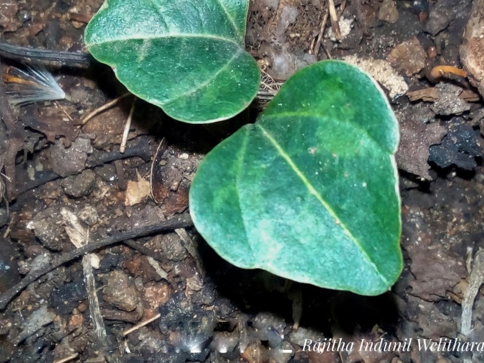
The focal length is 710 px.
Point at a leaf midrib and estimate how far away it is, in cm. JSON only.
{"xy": [320, 199], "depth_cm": 10.9}
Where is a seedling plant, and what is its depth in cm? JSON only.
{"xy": [278, 158], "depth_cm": 11.3}
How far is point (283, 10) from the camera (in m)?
0.136
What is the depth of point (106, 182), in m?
0.139
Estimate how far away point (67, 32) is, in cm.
14.1
